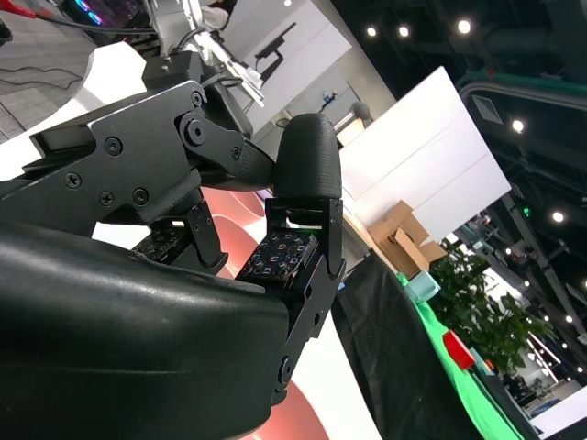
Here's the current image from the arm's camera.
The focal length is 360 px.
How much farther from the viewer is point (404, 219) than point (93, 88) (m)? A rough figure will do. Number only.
1.8
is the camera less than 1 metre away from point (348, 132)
No
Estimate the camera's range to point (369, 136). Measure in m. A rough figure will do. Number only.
2.3
